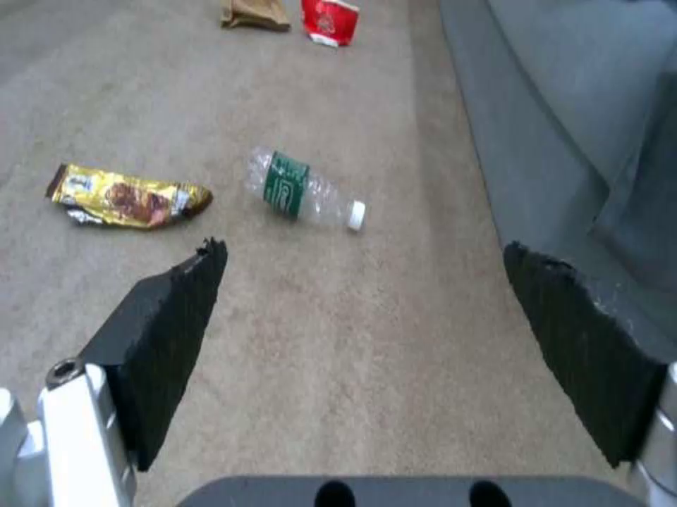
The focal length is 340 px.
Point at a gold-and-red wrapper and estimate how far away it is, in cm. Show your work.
Location: (127, 200)
Edge pixels: (124, 227), (132, 176)
Apparent size = √((132 − 124)² + (227 − 176)²) = 52 px
Actual size ≈ 7.1 cm
Distance from the camera = focal length × actual size / apparent size = 340 × 7.1 / 52 = 46.4 cm
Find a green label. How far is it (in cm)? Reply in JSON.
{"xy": [300, 190], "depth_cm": 48.4}
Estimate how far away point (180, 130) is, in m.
0.61
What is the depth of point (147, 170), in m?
0.54
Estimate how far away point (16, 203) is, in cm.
46.1
